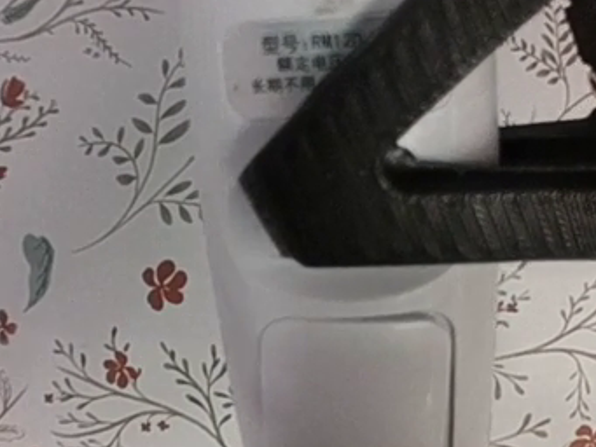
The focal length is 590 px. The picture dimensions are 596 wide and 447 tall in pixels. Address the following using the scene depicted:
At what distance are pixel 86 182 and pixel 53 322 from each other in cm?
5.2

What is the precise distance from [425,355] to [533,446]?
15.1cm

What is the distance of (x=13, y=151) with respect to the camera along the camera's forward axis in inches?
8.10

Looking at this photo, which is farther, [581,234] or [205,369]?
[205,369]

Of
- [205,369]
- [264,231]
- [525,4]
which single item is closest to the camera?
[525,4]

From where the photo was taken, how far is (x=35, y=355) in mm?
205

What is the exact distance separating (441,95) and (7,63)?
0.646 ft

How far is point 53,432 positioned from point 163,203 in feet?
0.32

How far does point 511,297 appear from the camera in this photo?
19.9cm

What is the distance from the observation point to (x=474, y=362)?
0.09m

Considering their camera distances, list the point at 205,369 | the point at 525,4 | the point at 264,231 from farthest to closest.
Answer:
the point at 205,369
the point at 264,231
the point at 525,4

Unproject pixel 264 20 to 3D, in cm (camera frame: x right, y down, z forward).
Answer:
(-0.4, -2.5, 6.9)

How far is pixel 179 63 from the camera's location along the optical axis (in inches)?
8.01

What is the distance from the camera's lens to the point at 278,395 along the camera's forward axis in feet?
0.28

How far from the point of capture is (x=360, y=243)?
72 millimetres

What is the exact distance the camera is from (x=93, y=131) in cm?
20.5

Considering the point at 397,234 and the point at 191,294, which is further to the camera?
the point at 191,294

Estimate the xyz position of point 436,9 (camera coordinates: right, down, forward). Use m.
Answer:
(0.015, -0.023, 0.060)

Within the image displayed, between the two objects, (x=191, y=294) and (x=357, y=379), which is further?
(x=191, y=294)

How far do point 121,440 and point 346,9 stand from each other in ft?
0.61

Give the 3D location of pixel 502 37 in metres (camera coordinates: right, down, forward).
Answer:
(0.022, -0.020, 0.060)

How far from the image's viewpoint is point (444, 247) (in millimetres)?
70

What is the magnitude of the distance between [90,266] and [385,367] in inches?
5.91
